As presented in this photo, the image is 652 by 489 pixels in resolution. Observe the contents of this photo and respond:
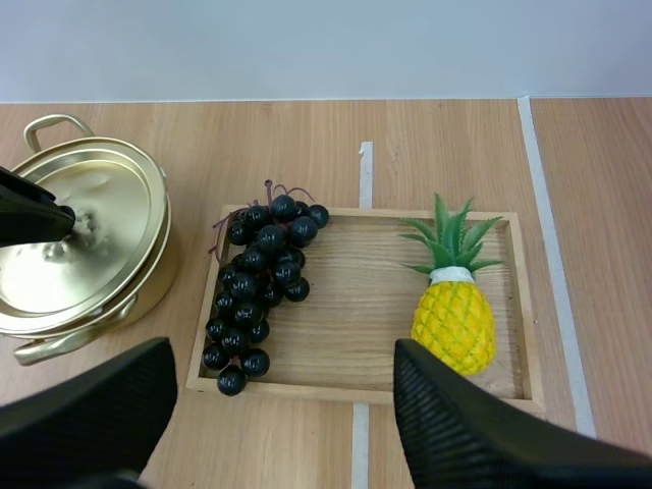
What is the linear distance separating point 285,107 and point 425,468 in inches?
16.07

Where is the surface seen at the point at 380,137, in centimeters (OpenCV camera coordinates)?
(5.4, -11.5, 40.8)

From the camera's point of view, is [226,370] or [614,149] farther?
[614,149]

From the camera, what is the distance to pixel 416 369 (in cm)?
9.6

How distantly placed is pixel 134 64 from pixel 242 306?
0.29 meters

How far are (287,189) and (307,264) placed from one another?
8.7cm

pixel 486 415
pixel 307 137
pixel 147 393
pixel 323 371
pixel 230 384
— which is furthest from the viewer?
pixel 307 137

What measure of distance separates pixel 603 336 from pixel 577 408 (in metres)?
0.06

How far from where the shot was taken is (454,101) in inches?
16.55

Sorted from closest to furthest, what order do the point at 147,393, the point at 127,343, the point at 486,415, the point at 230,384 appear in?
the point at 486,415
the point at 147,393
the point at 230,384
the point at 127,343

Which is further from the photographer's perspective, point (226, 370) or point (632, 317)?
point (632, 317)

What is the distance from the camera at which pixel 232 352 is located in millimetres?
284

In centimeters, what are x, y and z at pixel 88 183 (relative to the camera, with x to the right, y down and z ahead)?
(-19.8, -5.3, 32.2)

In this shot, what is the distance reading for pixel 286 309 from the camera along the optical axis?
1.088ft

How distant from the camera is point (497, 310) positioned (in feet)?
1.05

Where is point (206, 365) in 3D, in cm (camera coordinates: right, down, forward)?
(-9.0, 8.6, 28.9)

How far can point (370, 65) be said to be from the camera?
1.275 ft

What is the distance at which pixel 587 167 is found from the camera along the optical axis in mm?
375

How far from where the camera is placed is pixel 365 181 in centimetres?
38.7

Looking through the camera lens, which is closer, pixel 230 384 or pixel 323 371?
pixel 230 384

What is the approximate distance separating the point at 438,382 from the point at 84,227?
305 millimetres

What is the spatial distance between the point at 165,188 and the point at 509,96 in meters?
0.36

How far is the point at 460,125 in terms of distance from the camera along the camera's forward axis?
1.333 ft
